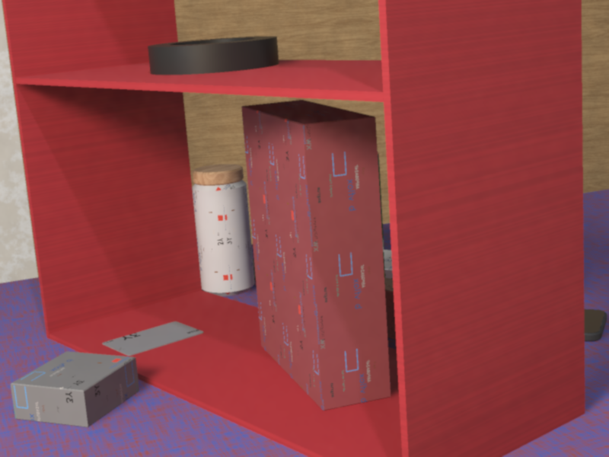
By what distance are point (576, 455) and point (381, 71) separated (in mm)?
310

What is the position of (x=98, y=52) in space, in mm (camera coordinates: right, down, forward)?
(-210, -179, 1049)

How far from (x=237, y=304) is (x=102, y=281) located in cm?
14.6

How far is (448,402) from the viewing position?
679 mm

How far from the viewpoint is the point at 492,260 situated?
2.261 ft

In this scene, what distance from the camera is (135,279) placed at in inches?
43.76

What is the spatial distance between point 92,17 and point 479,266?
542mm

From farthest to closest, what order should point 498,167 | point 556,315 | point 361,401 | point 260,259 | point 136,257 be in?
point 136,257
point 260,259
point 361,401
point 556,315
point 498,167

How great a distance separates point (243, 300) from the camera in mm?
1140

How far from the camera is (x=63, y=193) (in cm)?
104.4

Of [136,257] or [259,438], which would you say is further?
[136,257]

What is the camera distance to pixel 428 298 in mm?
653

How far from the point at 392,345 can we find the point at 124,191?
335mm

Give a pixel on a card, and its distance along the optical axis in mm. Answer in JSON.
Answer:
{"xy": [152, 338], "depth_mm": 1012}

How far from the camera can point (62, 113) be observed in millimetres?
1031

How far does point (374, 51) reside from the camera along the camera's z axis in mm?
4029

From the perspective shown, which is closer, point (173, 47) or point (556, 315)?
point (556, 315)

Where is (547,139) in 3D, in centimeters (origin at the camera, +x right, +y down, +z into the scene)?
(16.8, -6.2, 71.2)
